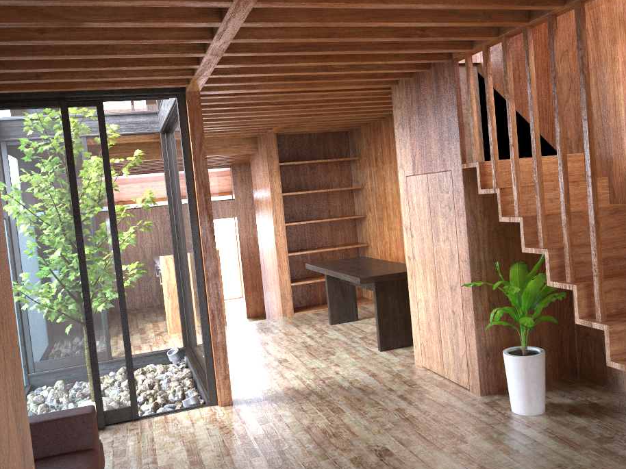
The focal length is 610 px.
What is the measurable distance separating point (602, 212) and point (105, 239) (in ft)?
10.8

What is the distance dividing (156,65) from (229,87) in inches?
38.7

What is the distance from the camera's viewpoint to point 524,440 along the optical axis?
11.1 feet

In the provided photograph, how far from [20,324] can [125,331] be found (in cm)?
67

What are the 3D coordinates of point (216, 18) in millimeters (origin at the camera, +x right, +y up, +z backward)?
(-438, 980, -2751)

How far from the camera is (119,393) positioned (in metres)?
4.35

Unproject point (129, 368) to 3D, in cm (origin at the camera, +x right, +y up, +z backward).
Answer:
(-130, -95, -434)

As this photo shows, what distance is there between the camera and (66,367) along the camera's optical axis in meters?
4.19

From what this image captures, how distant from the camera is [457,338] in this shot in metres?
4.35

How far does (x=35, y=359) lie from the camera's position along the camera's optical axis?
13.6 feet

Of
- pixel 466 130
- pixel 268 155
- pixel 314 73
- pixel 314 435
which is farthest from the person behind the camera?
pixel 268 155

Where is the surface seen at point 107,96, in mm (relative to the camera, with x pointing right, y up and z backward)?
(-1420, 954, -4233)

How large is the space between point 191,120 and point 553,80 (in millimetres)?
2445

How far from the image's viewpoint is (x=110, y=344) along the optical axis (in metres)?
4.32

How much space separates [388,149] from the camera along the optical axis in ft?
23.2

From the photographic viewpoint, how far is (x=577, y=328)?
4.35 meters

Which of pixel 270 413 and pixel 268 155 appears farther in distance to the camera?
pixel 268 155

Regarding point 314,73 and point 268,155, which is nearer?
point 314,73

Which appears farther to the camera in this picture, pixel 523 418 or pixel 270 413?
pixel 270 413

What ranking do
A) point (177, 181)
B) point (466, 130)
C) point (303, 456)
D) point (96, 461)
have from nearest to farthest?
1. point (96, 461)
2. point (303, 456)
3. point (466, 130)
4. point (177, 181)

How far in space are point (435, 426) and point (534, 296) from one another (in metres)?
1.00

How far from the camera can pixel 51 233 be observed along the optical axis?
4.14 meters

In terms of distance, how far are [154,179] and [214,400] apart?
5767mm
